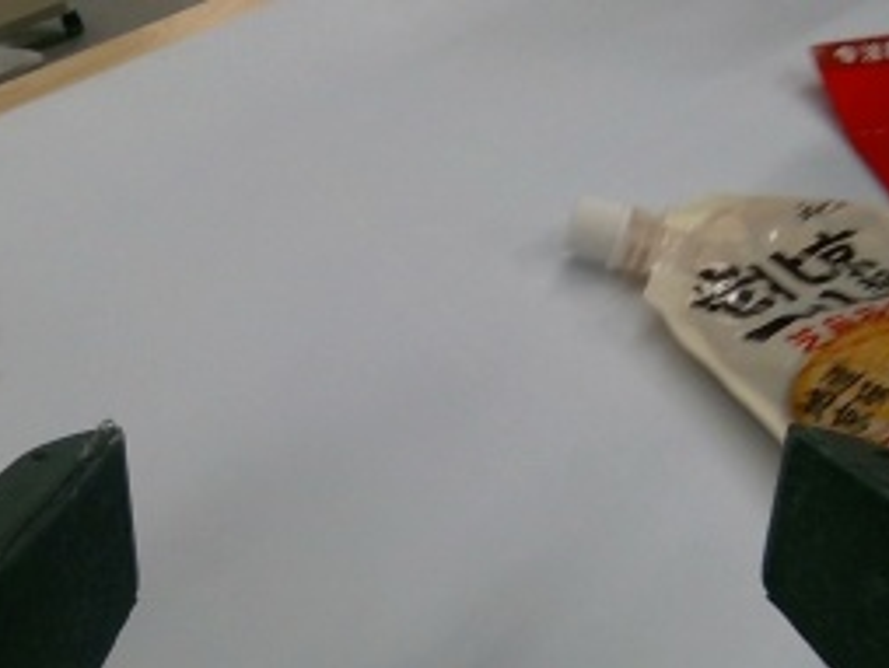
For a two-finger grasp, how wide is the white cap at pixel x=600, y=218?
Answer: 1.8 centimetres.
In the actual world, the white cap at pixel x=600, y=218 is how far from the packet at pixel x=848, y=330?
A) 7.6 centimetres
B) 4.2 centimetres
C) 13.6 centimetres
Answer: A) 7.6 centimetres
Which has more distance from the camera: the packet at pixel x=848, y=330 or the white cap at pixel x=600, y=218?
A) the white cap
B) the packet
Answer: A) the white cap
